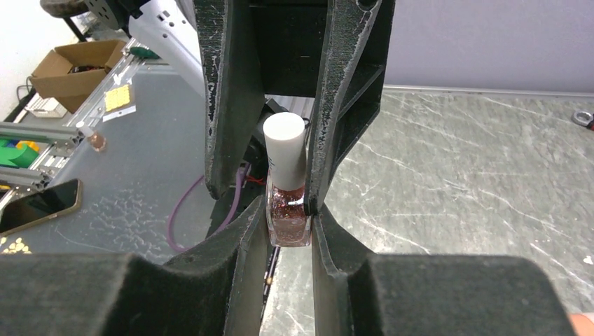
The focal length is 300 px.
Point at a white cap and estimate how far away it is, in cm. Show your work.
Position in the image: (283, 124)
Endpoints: (283, 112), (286, 190)
Size in pixels = √((286 - 283)² + (190 - 112)²) = 78 px
True size ≈ 3.2 cm
Depth = focal length · true size / size in pixels = 300 · 3.2 / 78 = 12.3 cm
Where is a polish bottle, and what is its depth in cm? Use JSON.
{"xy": [289, 229], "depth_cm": 13.4}
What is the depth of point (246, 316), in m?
0.089
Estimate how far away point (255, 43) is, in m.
0.152
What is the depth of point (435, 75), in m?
0.668
